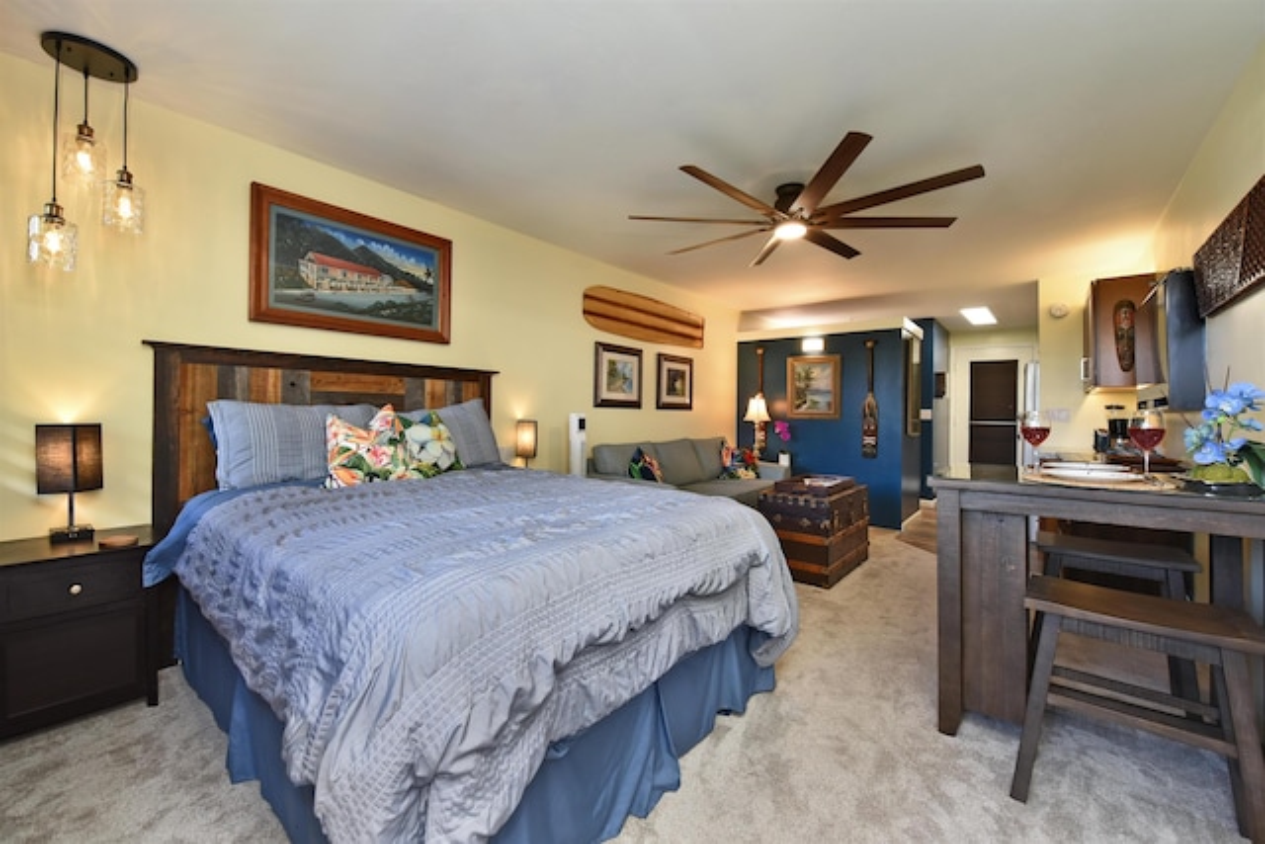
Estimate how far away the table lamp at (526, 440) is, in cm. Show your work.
Endpoints: (526, 419), (526, 467)
Actual span ≈ 36.9 cm
Span in the image = 467 - 419 = 48 px
Focal length ≈ 520 px
Distance = focal length × actual span / span in the image = 520 × 36.9 / 48 = 399.8 cm
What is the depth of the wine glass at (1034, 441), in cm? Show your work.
Endpoints: (1034, 410), (1034, 470)
Actual span ≈ 24.1 cm
Span in the image = 470 - 410 = 60 px
Distance = focal length × actual span / span in the image = 520 × 24.1 / 60 = 208.9 cm
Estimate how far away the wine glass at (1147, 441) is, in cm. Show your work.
Endpoints: (1129, 421), (1149, 473)
Actual span ≈ 19.7 cm
Span in the image = √((1149 - 1129)² + (473 - 421)²) = 56 px
Distance = focal length × actual span / span in the image = 520 × 19.7 / 56 = 182.9 cm
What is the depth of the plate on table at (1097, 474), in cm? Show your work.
Endpoints: (1038, 473), (1143, 475)
Actual span ≈ 39.6 cm
Span in the image = √((1143 - 1038)² + (475 - 473)²) = 105 px
Distance = focal length × actual span / span in the image = 520 × 39.6 / 105 = 196.1 cm
